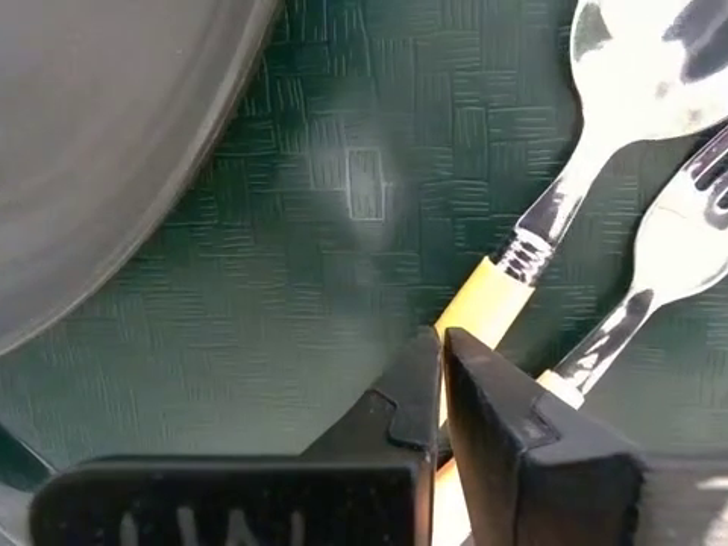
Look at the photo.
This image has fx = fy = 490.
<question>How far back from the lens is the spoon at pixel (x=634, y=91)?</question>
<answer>Somewhere near 9.8 cm.</answer>
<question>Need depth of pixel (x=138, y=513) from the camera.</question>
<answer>It's roughly 3.6 cm from the lens.</answer>
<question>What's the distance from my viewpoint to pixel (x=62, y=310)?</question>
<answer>14.2 cm from the camera.</answer>
